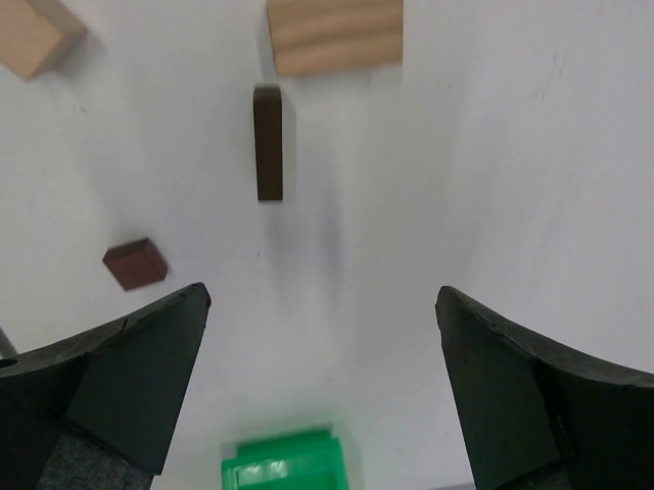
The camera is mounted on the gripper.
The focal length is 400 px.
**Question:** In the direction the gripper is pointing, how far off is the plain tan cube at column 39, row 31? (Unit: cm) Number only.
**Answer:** 9.7

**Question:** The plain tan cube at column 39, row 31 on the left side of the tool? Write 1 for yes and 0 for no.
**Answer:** 1

